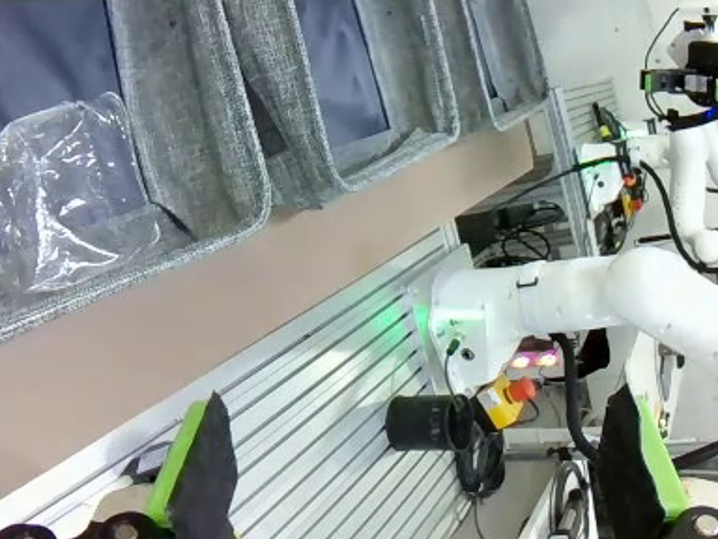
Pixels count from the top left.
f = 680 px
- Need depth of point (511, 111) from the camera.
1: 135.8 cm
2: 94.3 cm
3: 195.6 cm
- 2: 94.3 cm
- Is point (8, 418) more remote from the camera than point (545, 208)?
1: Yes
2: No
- 2: No
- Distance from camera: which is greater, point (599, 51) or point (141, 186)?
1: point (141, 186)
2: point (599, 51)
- 2: point (599, 51)
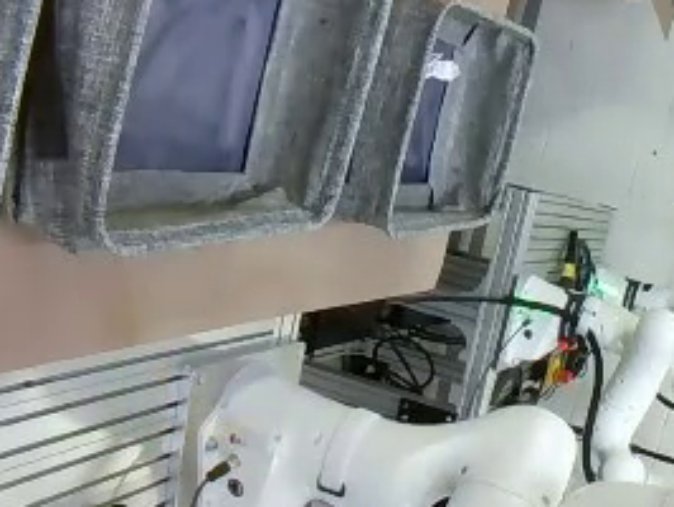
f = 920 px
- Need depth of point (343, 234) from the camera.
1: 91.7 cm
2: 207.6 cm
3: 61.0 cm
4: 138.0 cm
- 1: 91.7 cm
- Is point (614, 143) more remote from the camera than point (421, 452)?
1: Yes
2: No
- 1: Yes
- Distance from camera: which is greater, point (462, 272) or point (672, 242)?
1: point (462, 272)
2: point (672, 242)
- 2: point (672, 242)
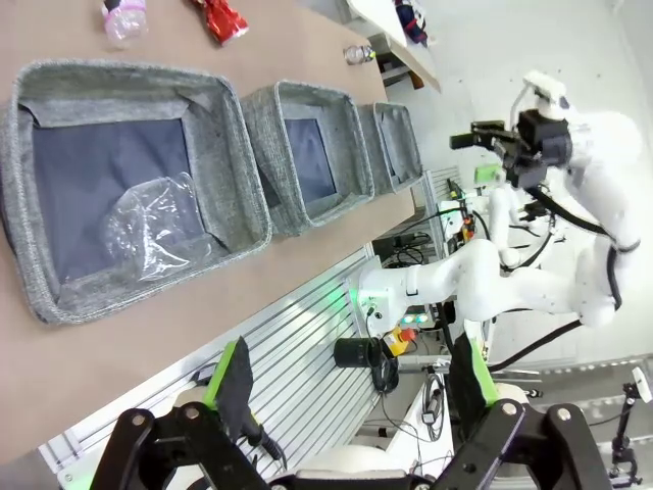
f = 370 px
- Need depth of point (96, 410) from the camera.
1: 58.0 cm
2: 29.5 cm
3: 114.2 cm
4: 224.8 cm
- 2: 29.5 cm
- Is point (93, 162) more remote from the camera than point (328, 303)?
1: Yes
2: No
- 2: No
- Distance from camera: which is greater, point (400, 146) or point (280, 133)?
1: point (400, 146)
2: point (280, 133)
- 1: point (400, 146)
